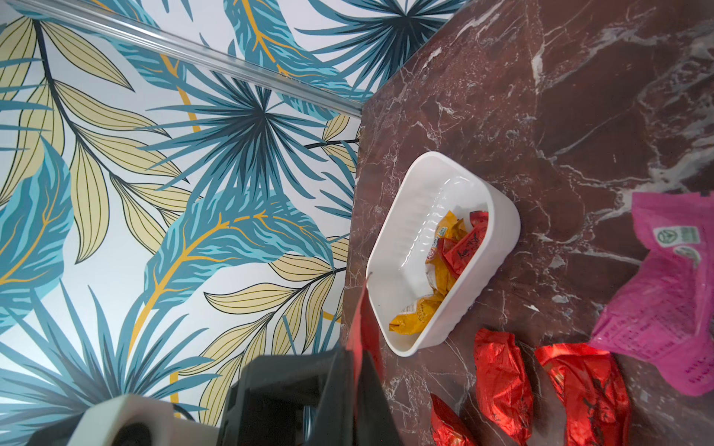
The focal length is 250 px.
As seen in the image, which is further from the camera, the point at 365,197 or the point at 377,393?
the point at 365,197

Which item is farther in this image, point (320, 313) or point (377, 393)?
point (320, 313)

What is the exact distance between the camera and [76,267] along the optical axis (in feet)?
1.665

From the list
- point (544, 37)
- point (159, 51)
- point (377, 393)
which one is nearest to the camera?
point (377, 393)

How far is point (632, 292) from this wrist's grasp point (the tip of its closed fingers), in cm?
20.4

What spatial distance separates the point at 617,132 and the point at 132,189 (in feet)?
2.570

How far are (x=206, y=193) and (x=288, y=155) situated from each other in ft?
0.732

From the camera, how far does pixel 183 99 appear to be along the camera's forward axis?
59.8 centimetres

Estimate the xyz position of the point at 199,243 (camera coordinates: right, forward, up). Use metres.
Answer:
(-0.360, 0.599, -0.053)

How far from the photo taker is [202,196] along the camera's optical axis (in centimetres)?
60.5

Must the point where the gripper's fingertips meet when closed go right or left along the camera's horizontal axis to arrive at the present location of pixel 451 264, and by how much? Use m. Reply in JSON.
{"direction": "right", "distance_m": 0.117}

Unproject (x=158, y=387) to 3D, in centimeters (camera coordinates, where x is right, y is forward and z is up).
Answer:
(-42.6, 55.6, -34.7)

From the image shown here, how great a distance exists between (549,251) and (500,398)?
14.2cm

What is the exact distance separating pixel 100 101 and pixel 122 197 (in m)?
0.196

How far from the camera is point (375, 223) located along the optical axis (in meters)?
0.566

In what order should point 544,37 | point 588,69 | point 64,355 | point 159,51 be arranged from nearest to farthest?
point 588,69, point 544,37, point 64,355, point 159,51

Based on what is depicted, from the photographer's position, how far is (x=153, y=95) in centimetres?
57.3

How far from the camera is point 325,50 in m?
0.570

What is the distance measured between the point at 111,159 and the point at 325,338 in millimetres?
649

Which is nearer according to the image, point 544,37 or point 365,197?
point 544,37

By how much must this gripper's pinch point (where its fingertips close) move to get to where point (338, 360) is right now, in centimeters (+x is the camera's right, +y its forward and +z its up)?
(-0.5, -1.1, 0.6)

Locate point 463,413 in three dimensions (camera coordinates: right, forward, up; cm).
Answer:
(14.0, 31.1, -22.5)

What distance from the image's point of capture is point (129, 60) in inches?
21.99

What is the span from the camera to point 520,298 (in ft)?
0.877

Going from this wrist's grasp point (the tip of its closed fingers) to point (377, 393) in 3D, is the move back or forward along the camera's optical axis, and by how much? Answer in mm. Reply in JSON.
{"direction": "back", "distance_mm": 25}

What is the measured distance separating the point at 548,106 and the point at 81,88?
82.6cm

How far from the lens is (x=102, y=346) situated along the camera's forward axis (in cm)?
52.0
